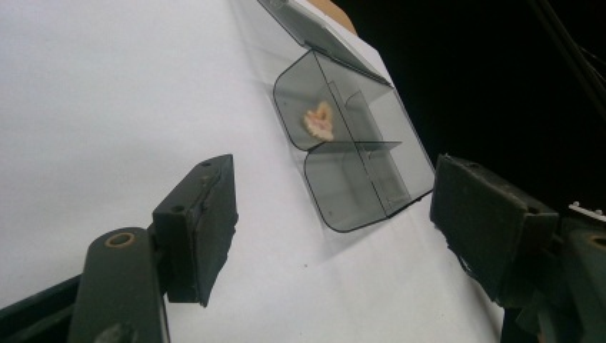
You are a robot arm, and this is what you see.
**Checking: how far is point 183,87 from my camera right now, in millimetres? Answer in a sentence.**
Point 183,87 is at a depth of 168mm.

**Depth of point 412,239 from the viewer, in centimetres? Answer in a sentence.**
The camera is separated from point 412,239 by 32.7cm.

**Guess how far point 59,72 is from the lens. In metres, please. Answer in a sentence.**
In camera coordinates, point 59,72 has a depth of 0.121m.

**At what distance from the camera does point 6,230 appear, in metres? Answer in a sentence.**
Point 6,230 sits 0.090m from the camera.

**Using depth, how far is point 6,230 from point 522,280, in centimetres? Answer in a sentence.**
From point 6,230 to point 522,280 it is 13.9cm.

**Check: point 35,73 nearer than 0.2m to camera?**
Yep

